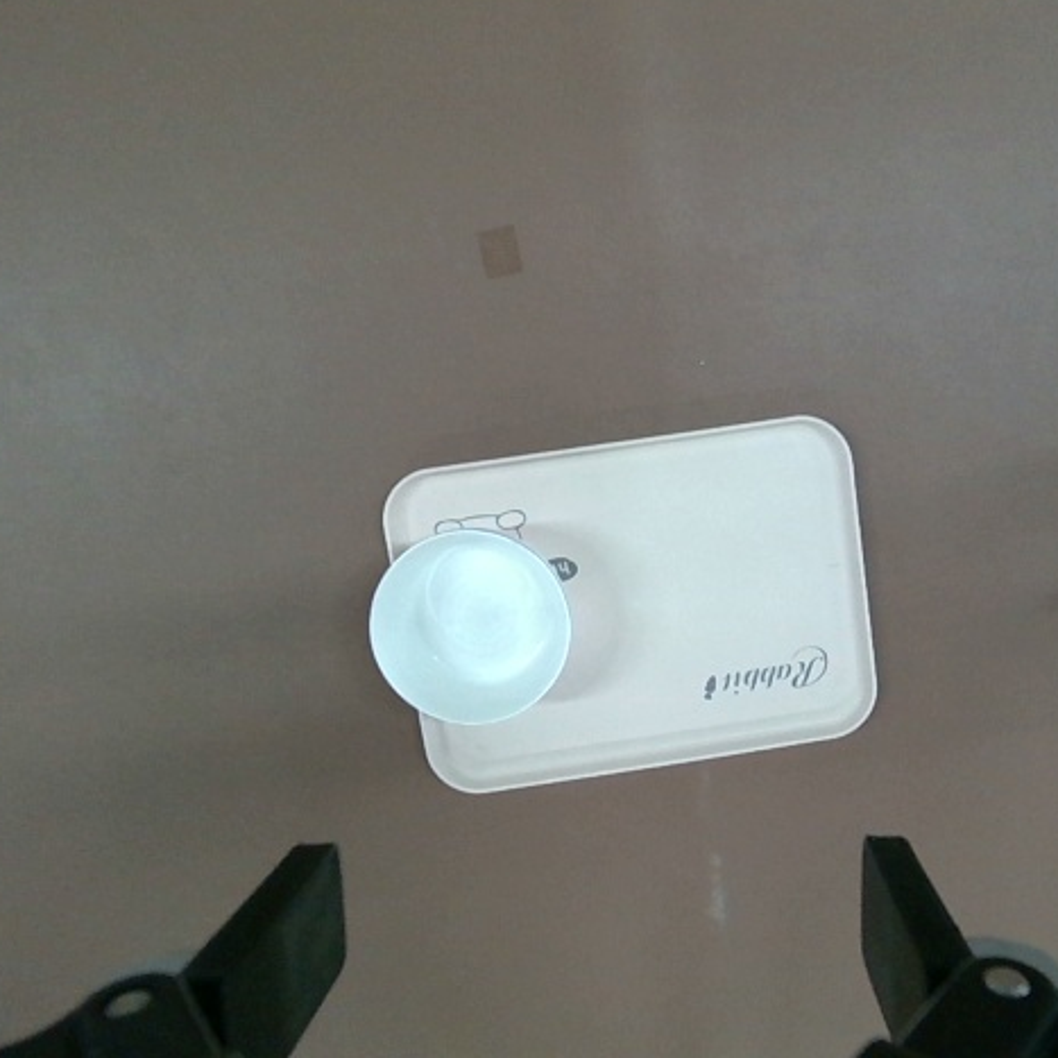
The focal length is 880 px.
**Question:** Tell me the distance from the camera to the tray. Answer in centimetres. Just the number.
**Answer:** 58.6

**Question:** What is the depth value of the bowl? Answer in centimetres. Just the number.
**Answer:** 56.8

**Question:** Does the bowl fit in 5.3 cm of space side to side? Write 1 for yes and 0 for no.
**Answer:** 0

